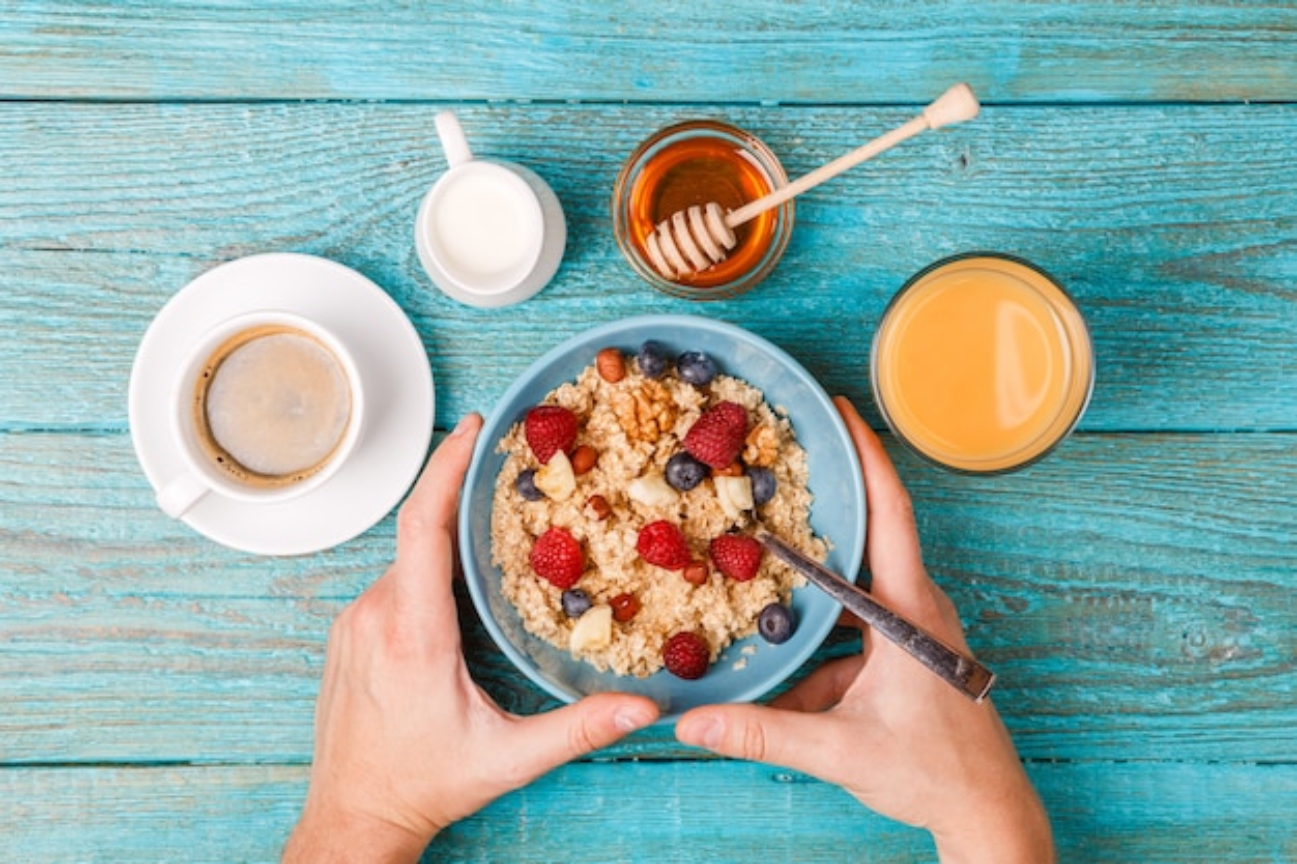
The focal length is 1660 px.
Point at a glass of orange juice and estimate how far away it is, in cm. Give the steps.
Pixel: (983, 363)
Edge pixels: (871, 357), (1092, 369)
Size in the image = √((1092 - 871)² + (369 - 357)²) = 221 px
Actual size ≈ 9.2 cm
Distance = focal length × actual size / size in the image = 1660 × 9.2 / 221 = 69.1 cm
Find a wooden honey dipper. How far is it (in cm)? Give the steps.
Pixel: (715, 224)
Edge pixels: (653, 262), (972, 96)
Size in the image = √((972 - 653)² + (262 - 96)²) = 360 px
Actual size ≈ 14.9 cm
Distance = focal length × actual size / size in the image = 1660 × 14.9 / 360 = 68.7 cm
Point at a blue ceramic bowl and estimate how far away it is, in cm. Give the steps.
Pixel: (825, 514)
Edge pixels: (494, 635), (833, 407)
Size in the image = √((833 - 494)² + (635 - 407)²) = 409 px
Actual size ≈ 17.0 cm
Distance = focal length × actual size / size in the image = 1660 × 17.0 / 409 = 69.0 cm
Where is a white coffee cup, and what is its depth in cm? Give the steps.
Pixel: (262, 411)
Edge pixels: (160, 506), (338, 340)
Size in the image = √((338 - 160)² + (506 - 340)²) = 243 px
Actual size ≈ 10.4 cm
Distance = focal length × actual size / size in the image = 1660 × 10.4 / 243 = 71.0 cm
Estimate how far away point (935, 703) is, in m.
0.682
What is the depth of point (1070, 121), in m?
0.737
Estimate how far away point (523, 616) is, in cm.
69.5
